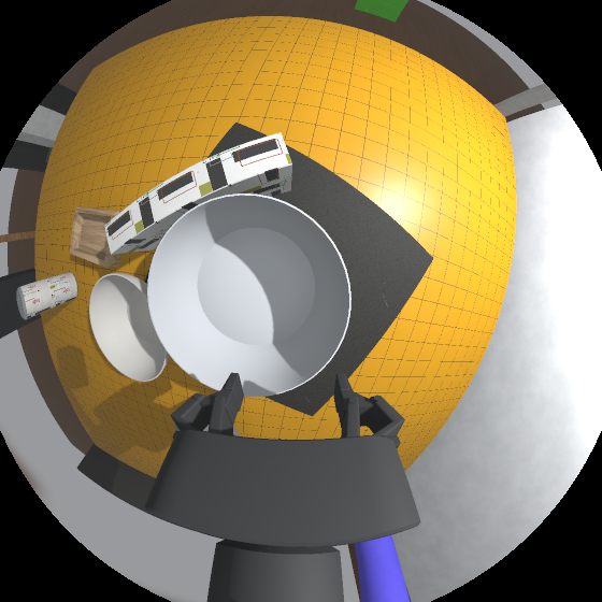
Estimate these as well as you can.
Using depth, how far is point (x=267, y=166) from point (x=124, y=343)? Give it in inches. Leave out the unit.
12.1

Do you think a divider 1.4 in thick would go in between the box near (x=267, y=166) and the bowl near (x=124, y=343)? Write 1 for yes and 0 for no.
0

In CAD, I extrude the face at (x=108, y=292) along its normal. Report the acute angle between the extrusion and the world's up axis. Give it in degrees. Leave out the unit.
65

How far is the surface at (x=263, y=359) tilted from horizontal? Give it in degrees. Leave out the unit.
68

